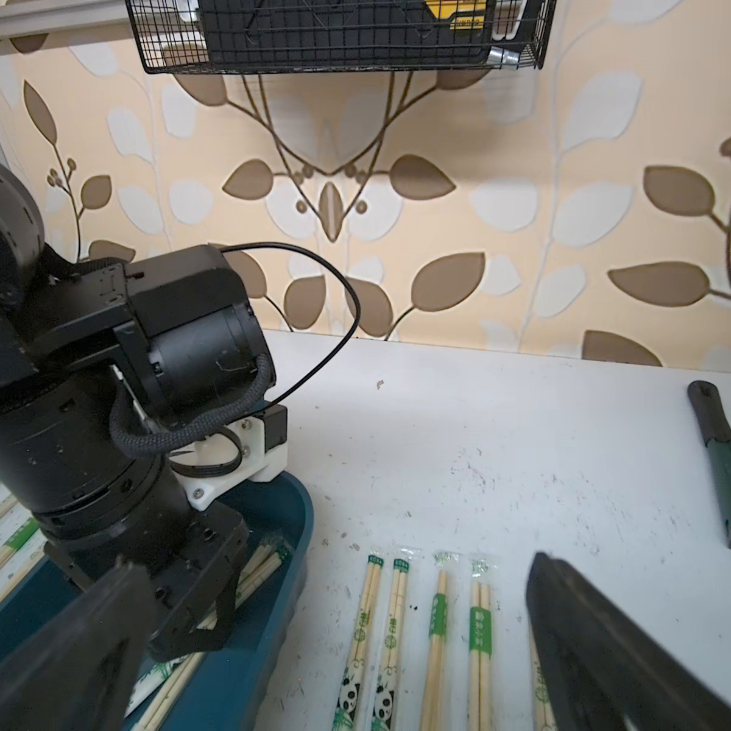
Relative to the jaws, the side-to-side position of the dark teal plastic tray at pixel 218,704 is 7 cm left.
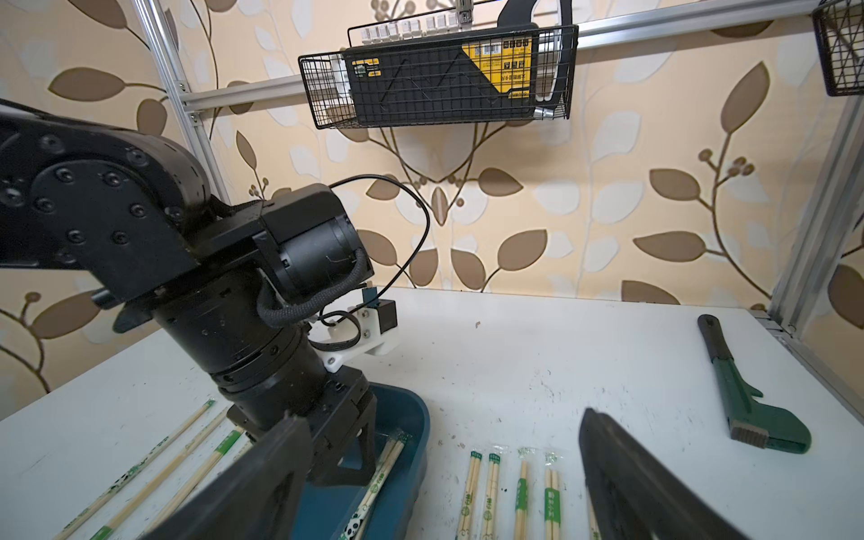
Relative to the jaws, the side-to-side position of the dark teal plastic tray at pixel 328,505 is 11 cm left.
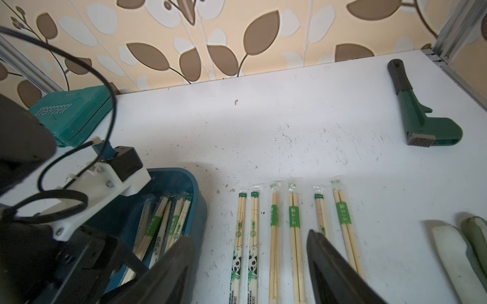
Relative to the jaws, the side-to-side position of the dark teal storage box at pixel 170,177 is 12 cm left.
